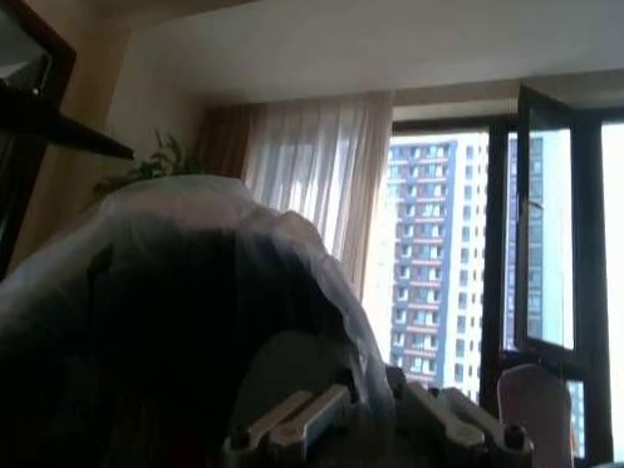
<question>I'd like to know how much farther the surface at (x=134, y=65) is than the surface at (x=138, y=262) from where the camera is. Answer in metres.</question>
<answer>2.78m</answer>
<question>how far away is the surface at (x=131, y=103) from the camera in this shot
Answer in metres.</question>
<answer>2.98m</answer>
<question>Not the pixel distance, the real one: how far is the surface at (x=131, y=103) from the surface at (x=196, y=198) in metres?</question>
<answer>3.05m</answer>
